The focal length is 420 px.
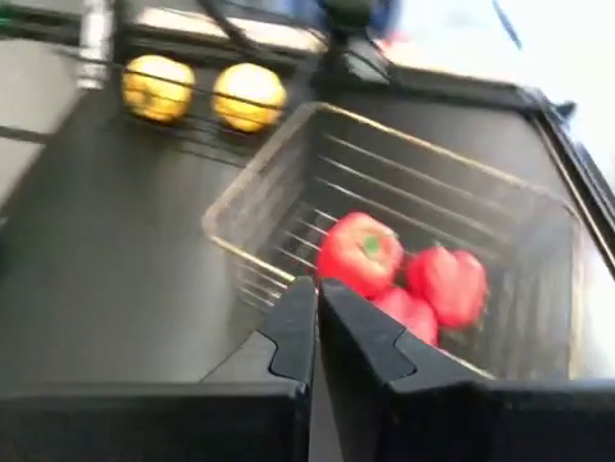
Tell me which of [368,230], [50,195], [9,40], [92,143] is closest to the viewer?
[368,230]

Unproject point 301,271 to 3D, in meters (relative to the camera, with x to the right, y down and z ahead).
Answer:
(-0.007, 0.043, 0.453)

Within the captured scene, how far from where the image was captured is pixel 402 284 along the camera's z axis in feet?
1.437

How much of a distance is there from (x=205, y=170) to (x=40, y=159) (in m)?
0.203

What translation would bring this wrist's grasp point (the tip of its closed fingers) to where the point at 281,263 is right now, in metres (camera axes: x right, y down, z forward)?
(-0.034, 0.017, 0.345)

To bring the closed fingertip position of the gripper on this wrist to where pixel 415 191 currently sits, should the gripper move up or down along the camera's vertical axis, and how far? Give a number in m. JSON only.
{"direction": "up", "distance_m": 0.070}

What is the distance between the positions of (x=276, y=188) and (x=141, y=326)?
9.20 inches

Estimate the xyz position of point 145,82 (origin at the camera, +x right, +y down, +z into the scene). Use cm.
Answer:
(-21.3, -19.4, 53.7)

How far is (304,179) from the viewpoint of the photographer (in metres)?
0.546

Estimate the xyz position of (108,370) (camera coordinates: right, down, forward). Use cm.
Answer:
(-17.4, 12.1, 35.4)

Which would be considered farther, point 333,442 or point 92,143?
point 92,143

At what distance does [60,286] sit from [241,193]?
0.730 ft

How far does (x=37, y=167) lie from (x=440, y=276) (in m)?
0.478

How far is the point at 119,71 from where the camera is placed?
2.096 feet

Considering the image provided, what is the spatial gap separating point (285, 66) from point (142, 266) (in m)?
0.436

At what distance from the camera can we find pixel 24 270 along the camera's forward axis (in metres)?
0.401

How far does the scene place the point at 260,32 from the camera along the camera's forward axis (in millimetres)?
751

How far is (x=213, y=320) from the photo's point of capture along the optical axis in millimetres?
400

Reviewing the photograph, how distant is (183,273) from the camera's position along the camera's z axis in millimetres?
428

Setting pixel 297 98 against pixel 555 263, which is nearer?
pixel 555 263

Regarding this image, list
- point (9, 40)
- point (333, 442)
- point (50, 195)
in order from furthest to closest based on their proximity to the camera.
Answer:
point (9, 40)
point (50, 195)
point (333, 442)

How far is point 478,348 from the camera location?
0.425m

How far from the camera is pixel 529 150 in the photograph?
665 millimetres

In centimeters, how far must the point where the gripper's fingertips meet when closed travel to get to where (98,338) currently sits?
33.6

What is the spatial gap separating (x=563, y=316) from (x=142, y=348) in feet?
1.441

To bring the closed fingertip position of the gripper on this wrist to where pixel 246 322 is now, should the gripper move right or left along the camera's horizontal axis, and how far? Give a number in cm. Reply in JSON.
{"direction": "left", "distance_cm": 6.4}

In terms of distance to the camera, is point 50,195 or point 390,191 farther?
point 390,191
